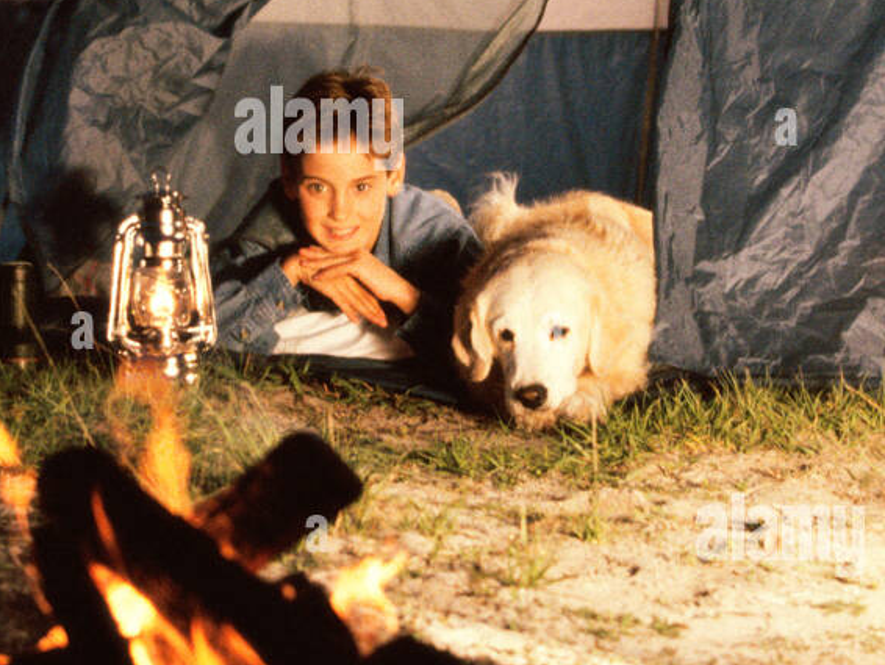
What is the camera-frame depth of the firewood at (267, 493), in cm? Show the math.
Opposite edges: (219, 547), (339, 456)
Real size across the view ≈ 22.1 cm
Apparent size = sqrt((339 - 219)^2 + (547 - 456)^2) = 151 px
Focal length ≈ 1660 px
Depth = focal length * real size / apparent size = 1660 * 22.1 / 151 = 243.0 cm
